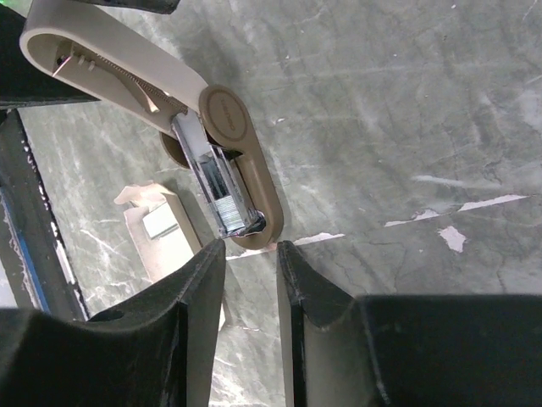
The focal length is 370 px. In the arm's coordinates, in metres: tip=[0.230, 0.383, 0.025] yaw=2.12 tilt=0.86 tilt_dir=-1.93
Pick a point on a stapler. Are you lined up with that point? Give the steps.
Stapler: pixel (80, 46)
Going straight down, the gripper lands at: (256, 245)
Error right in the picture ~ -0.028 m
Error up in the picture ~ 0.073 m
Picture right, in the arm's axes = (cos(yaw), sin(yaw)) = (cos(2.12), sin(2.12)) = (-0.522, 0.853)
Picture up, in the arm's axes = (-sin(yaw), cos(yaw)) = (-0.853, -0.522)
Move = error right * picture right + error up * picture up = -0.028 * (-0.522, 0.853) + 0.073 * (-0.853, -0.522) = (-0.048, -0.062) m
Target = tip + move = (0.230, 0.383) + (-0.048, -0.062) = (0.182, 0.321) m
Length of the move = sqrt((-0.048)**2 + (-0.062)**2) = 0.078 m
Lined up (within 0.02 m)? 0.078 >= 0.02, so no
